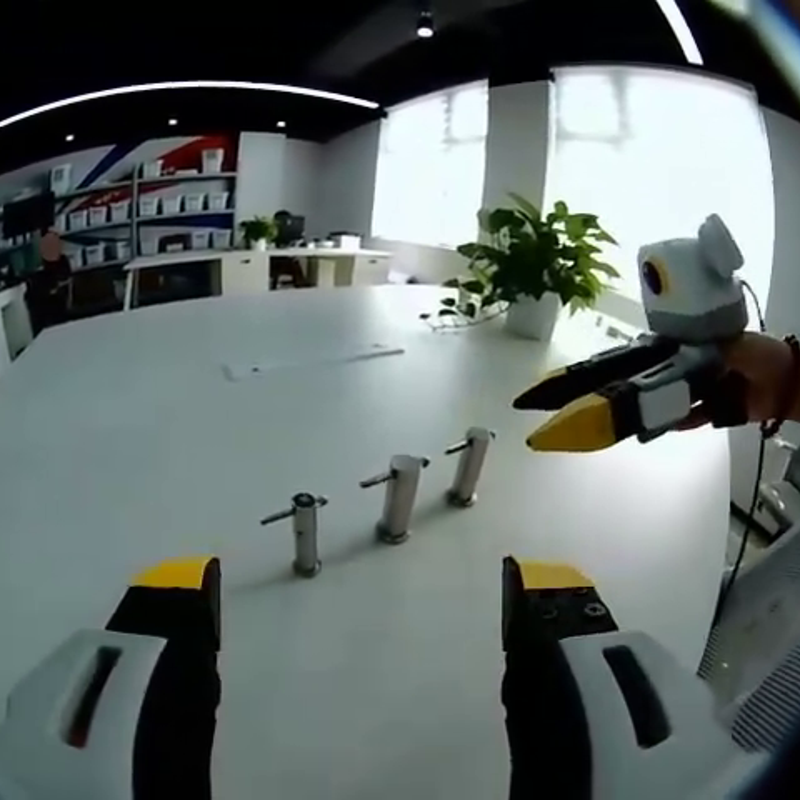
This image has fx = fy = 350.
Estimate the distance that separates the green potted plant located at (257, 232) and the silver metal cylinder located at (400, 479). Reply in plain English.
Going straight from the green potted plant located at (257, 232) to the silver metal cylinder located at (400, 479) covers 136.2 inches.
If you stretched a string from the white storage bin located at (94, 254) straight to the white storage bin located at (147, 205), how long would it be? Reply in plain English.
The segment joining the white storage bin located at (94, 254) and the white storage bin located at (147, 205) has a length of 40.4 inches.
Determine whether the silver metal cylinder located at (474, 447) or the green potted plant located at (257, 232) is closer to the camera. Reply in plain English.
Of the silver metal cylinder located at (474, 447) and the green potted plant located at (257, 232), nearest the camera position is the silver metal cylinder.
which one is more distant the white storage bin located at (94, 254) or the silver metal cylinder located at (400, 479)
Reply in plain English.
Out of the white storage bin located at (94, 254) and the silver metal cylinder located at (400, 479), the one further from the camera is the white storage bin.
